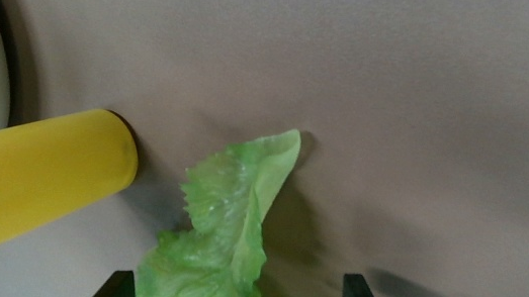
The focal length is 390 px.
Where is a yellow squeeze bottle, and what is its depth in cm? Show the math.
Position in the image: (14, 179)
Edge pixels: (5, 129), (45, 221)
Size in the image = sqrt((45 - 5)^2 + (221 - 129)^2) = 100 px
Actual size ≈ 4.5 cm
Depth = focal length * actual size / size in the image = 390 * 4.5 / 100 = 17.6 cm
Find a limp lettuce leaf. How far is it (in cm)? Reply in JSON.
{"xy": [198, 295], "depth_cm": 18.0}
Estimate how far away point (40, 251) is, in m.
0.314
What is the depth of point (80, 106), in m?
0.230
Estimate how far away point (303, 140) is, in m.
0.156
